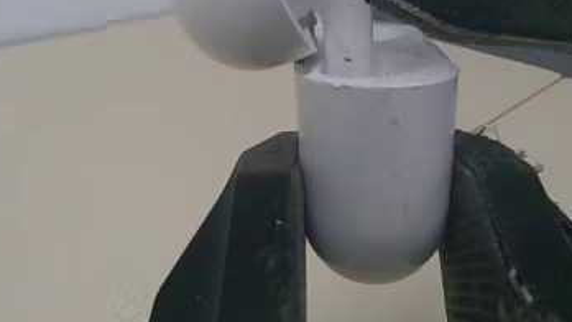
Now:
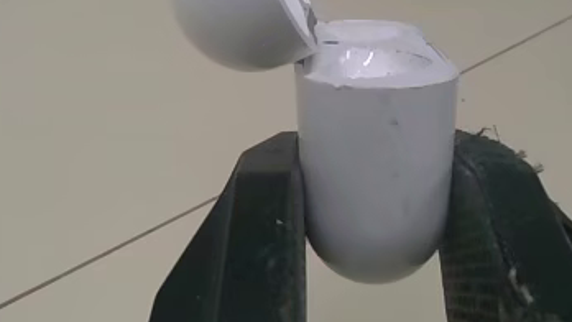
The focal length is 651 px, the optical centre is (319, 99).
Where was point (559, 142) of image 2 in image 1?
hidden
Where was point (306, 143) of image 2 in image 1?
on the gripper
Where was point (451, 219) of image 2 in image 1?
on the gripper
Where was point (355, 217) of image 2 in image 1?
moved
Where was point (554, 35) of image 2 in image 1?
[515, 121]
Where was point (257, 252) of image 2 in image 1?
on the gripper
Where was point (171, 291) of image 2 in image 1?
on the gripper
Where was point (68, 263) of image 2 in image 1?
out of view
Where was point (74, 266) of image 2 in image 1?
out of view
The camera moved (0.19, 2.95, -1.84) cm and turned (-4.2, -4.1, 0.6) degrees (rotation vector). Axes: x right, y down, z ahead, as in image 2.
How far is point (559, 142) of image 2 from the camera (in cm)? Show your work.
In image 1: hidden, so can't triangulate
Depth ≈ 35.4 cm
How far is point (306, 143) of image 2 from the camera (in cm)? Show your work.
In image 1: it moves with the camera, so can't triangulate
Depth ≈ 8.1 cm
